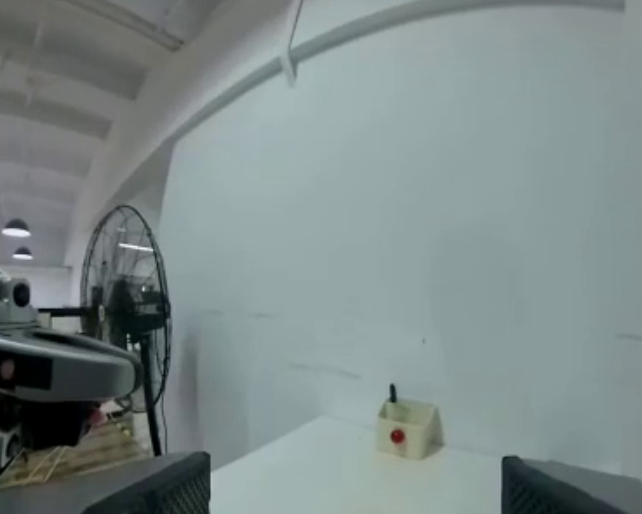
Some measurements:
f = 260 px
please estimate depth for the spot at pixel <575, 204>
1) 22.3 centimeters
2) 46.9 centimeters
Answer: 2
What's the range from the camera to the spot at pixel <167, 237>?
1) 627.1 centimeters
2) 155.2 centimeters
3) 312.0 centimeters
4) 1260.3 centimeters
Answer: 2
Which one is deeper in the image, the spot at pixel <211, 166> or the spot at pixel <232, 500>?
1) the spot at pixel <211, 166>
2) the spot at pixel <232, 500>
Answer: 1
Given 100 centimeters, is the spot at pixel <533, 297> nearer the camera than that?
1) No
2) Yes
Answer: 2
